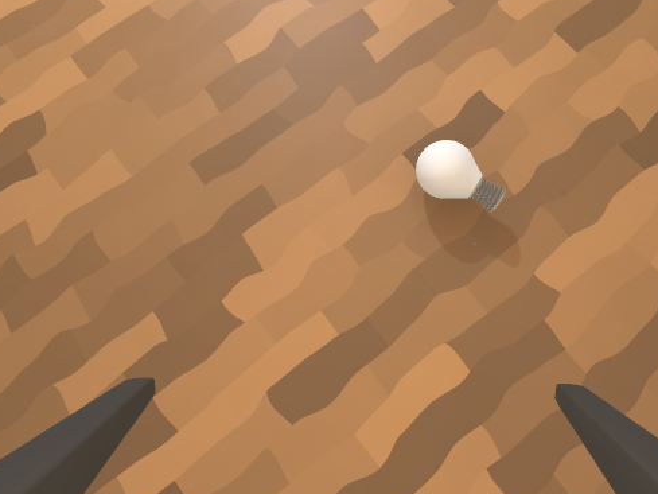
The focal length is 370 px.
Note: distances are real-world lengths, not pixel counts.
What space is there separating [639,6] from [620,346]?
0.576ft

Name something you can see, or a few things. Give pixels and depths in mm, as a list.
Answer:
- bulb (455, 175): 147 mm

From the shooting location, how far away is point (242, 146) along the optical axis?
0.19m

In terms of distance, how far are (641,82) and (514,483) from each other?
0.20 meters

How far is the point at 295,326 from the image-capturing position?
0.561ft

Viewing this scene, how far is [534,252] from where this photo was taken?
16.0 cm

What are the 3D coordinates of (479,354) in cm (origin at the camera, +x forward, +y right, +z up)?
(15.7, 6.6, -4.6)

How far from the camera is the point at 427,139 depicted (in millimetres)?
176

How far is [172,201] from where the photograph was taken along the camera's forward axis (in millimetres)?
190

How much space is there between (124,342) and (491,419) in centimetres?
16.5

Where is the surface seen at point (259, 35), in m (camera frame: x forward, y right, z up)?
(0.199, -0.037, 0.115)

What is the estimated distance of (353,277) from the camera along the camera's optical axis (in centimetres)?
17.1

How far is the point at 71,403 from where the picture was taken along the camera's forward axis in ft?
0.59

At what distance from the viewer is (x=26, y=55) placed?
217mm

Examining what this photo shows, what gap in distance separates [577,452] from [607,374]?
0.03 m
